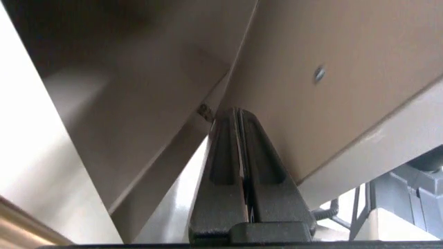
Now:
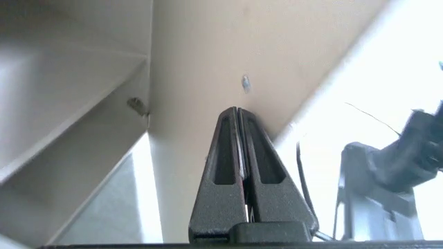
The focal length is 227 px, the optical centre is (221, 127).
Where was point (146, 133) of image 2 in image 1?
[207, 138]
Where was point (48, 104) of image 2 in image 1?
[157, 111]
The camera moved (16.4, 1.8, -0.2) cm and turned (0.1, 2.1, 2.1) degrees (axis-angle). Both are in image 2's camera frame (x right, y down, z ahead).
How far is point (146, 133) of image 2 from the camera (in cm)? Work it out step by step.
Same point in image 1: (207, 138)
Lens distortion: small
Without the rotation = (207, 138) rotated by (-0.1, -2.1, -2.1) degrees = (199, 139)
Parallax in x = 199 - 146 = 53 px
Pixels from centre = 199 - 221 = -22 px
Depth = (focal length · move right - pixels from centre · move ahead) / parallax = (227 · 16.4 - (-22) · (-0.2)) / 53 = (3722.8 - 4.4) / 53 = 3718.4 / 53 = 70.2 cm
